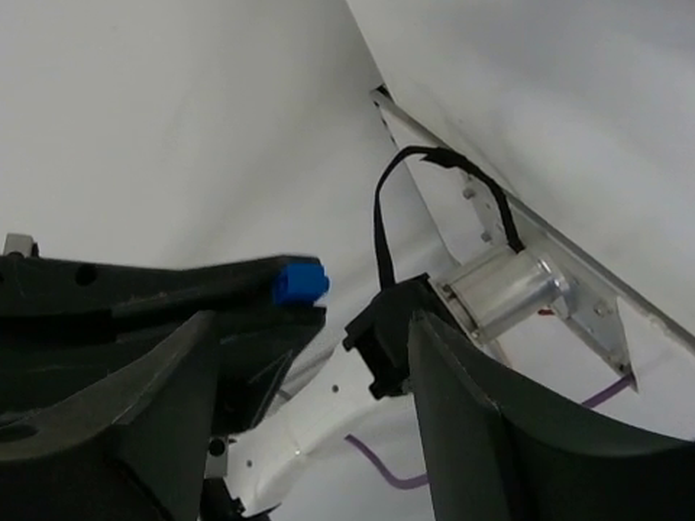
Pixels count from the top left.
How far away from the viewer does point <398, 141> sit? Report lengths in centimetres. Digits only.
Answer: 69.4
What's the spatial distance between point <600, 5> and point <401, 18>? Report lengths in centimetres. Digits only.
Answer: 24.6
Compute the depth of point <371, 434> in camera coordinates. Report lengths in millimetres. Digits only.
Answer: 934
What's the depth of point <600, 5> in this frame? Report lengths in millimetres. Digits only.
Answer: 224
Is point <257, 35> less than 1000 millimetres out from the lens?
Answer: Yes
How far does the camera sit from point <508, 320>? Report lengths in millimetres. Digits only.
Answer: 465
